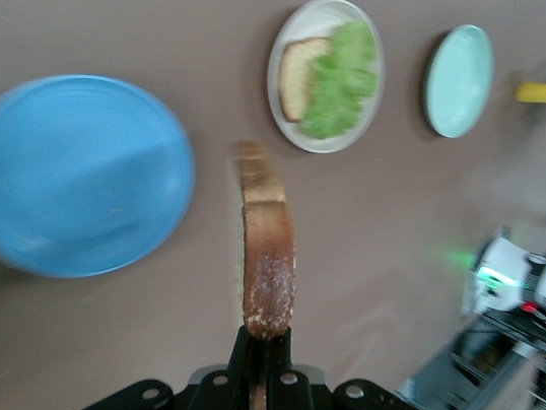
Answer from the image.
(1) I want to know how far the surface at (383, 335) is from the camera. [centimeters]
Solution: 86.5
(2) what depth is the surface at (163, 104) at
[centimeters]
Solution: 43.2
(3) Taking 20 centimetres as the threshold, is the surface at (119, 59) beyond it from the camera?
Solution: Yes.
(4) Camera-to-beige plate at (314, 12) range in centimeters?
Solution: 49.8
(5) how far between the beige plate at (314, 12) and the held slice at (267, 245)
[centimeters]
Solution: 44.6
